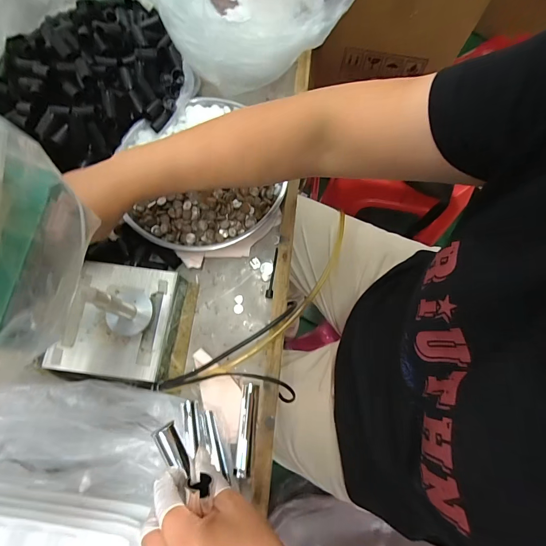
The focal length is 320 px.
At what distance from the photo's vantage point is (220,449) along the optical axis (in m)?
0.345

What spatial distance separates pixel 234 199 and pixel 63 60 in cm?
28.3

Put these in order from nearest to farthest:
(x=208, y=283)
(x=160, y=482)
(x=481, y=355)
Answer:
(x=481, y=355)
(x=160, y=482)
(x=208, y=283)

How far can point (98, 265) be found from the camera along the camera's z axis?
377 mm

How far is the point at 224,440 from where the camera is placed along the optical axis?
35.9cm

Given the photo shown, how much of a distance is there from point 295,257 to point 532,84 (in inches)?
15.84

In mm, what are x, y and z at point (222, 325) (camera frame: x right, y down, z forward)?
(-64, 66, 408)

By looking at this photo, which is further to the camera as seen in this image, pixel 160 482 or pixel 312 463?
pixel 312 463

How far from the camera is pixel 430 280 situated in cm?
26.5

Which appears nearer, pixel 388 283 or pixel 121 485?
pixel 121 485

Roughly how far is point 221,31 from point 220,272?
0.999 feet

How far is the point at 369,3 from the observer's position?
62.5cm

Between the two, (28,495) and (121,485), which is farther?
(121,485)

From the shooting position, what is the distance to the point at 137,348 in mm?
351

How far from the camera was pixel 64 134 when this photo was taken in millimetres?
403

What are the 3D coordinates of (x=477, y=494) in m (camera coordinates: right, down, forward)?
(0.125, 0.136, 0.198)

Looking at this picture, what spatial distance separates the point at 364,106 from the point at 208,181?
0.521 ft

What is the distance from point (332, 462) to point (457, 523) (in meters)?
0.247

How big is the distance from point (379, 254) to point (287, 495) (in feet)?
2.315

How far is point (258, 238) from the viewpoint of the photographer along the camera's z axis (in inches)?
17.28

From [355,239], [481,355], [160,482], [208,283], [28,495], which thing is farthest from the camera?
[355,239]

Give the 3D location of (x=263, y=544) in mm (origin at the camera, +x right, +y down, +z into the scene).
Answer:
(-6, 183, 218)

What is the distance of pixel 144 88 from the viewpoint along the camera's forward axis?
426 millimetres
